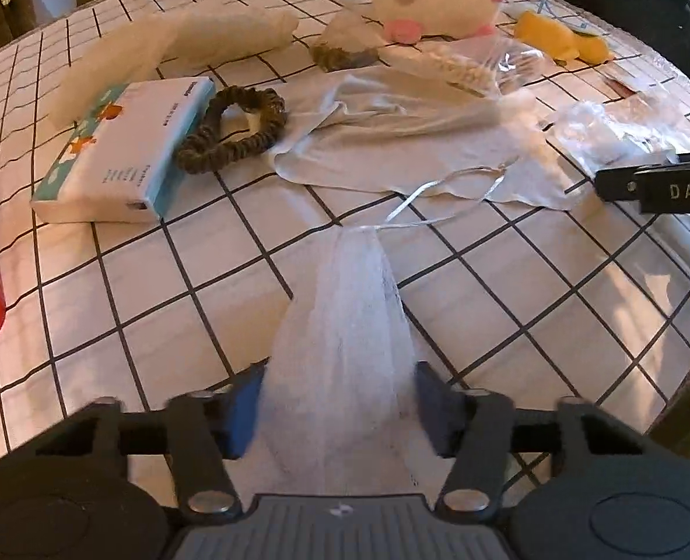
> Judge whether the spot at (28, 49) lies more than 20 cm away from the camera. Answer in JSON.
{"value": true}
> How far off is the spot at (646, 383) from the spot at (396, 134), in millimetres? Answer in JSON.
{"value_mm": 191}
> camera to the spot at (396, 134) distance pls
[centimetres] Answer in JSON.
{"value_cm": 24.5}
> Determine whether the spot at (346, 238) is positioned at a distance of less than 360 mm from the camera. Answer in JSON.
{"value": true}
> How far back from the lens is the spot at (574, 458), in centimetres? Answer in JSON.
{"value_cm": 6.5}
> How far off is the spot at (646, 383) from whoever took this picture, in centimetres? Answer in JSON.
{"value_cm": 16.3}
